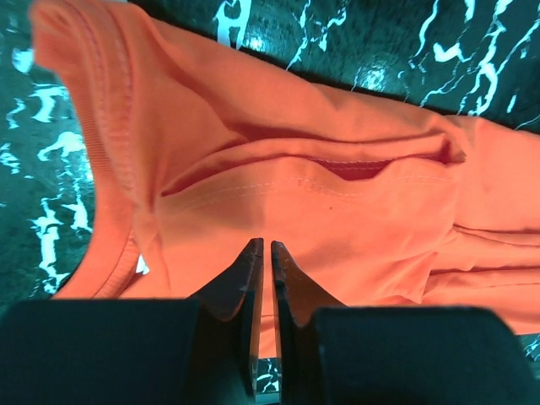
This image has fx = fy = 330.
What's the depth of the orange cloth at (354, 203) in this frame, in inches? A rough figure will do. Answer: 7 inches
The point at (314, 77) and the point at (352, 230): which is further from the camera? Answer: The point at (352, 230)
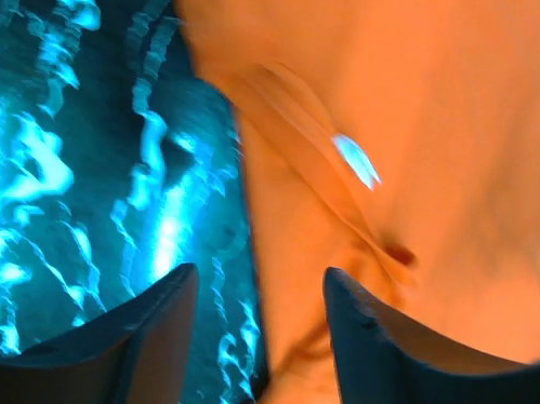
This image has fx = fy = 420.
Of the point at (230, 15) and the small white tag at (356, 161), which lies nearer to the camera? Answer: The point at (230, 15)
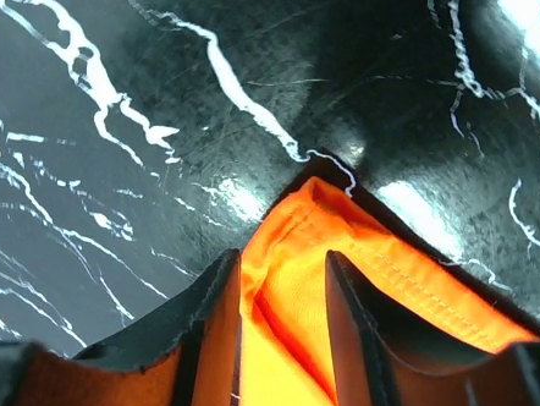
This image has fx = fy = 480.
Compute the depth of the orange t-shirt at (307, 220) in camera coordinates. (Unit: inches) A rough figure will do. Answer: 6 inches
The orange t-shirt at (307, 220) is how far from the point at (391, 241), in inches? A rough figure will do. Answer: 1 inch
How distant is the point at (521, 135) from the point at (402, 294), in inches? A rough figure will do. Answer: 3 inches
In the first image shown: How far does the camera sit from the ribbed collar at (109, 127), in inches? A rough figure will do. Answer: 5 inches
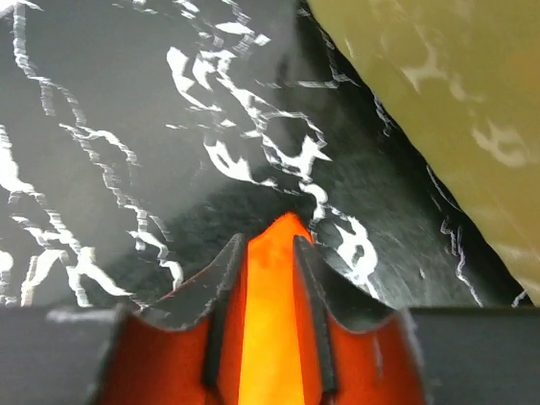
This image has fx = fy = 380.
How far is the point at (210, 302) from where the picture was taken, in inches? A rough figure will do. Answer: 3 inches
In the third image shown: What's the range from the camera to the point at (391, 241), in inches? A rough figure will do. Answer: 6 inches
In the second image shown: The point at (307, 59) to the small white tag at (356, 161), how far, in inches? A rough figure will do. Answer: 3 inches
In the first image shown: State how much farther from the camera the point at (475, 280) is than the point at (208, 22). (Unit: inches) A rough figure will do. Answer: 5 inches
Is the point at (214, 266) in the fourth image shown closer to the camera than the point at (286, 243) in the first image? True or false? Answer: True
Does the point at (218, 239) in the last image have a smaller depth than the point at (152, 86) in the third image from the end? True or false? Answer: True
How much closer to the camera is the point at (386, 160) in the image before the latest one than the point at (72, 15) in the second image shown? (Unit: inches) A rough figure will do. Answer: 2 inches
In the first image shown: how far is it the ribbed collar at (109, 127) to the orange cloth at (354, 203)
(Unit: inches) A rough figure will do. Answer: 5 inches
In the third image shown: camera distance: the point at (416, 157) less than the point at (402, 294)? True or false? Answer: True
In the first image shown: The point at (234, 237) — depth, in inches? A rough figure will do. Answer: 7 inches
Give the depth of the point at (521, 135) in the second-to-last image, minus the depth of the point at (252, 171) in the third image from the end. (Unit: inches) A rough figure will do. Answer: -5 inches
